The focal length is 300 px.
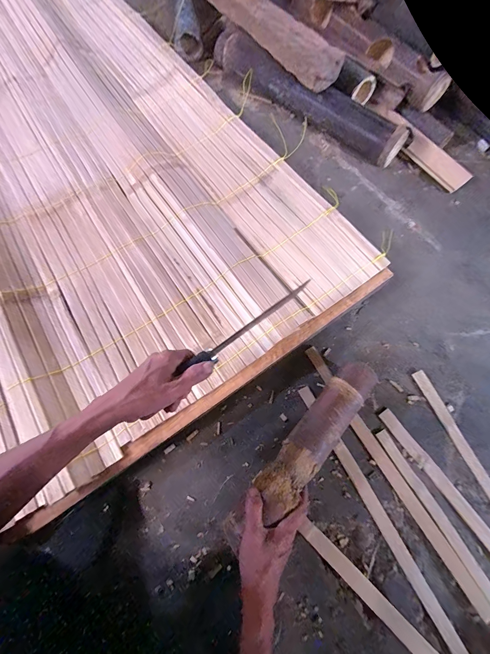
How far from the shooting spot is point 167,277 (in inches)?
23.36

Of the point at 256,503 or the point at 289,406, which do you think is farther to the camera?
the point at 289,406

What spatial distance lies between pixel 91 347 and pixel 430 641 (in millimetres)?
712

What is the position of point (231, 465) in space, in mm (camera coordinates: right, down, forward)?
(-24, 243, 523)

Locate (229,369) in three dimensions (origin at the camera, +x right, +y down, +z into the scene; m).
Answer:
(-0.028, 0.075, 0.531)

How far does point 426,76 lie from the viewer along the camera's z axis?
2.348ft

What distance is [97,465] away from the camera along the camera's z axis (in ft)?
1.512

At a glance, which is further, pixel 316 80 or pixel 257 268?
pixel 316 80

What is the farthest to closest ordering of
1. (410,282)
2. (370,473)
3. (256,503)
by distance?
(410,282)
(370,473)
(256,503)

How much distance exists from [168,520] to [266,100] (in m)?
0.995

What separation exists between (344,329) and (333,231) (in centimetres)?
20.9

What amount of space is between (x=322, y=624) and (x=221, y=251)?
0.649m

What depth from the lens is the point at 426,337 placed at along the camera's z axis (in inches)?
24.14

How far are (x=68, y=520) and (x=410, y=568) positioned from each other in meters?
0.551

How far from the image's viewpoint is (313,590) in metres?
0.466

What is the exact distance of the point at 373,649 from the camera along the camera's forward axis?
0.447 meters

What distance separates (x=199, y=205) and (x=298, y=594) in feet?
2.401

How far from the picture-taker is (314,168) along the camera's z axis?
0.742 m

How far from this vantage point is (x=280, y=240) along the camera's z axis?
63.6 cm

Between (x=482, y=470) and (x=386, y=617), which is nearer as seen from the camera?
(x=386, y=617)

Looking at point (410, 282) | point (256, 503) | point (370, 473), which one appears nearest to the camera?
point (256, 503)

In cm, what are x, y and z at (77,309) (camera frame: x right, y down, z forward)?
(-31.6, -3.4, 56.1)

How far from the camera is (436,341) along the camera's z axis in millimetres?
610
